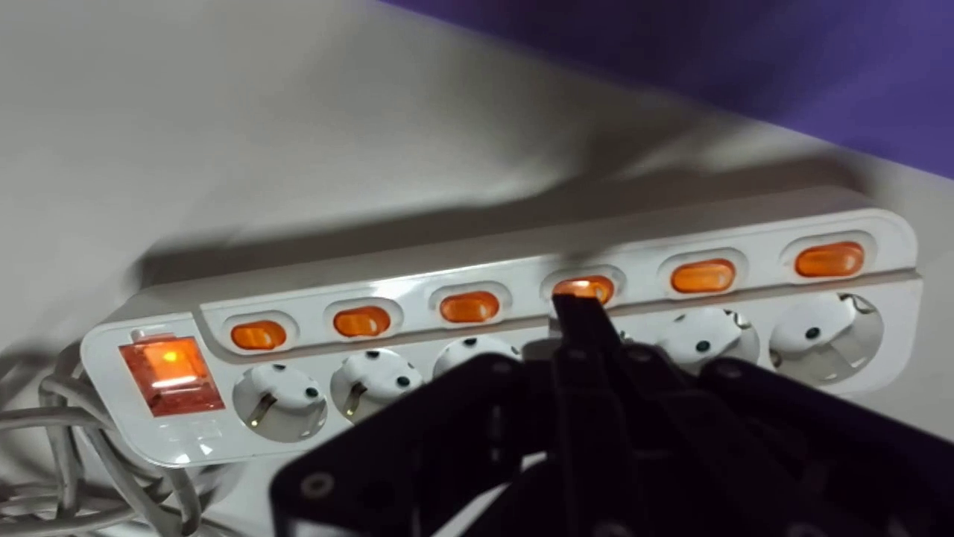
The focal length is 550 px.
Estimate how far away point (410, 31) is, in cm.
19.8
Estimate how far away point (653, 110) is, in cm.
20.5
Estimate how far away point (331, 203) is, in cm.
22.7
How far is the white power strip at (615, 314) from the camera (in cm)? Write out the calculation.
True size ≈ 31.1 cm
Endpoints: (87, 372), (919, 282)
Apparent size = sqrt((919 - 87)^2 + (372 - 282)^2) = 837 px
Depth = focal length * true size / apparent size = 550 * 31.1 / 837 = 20.4 cm
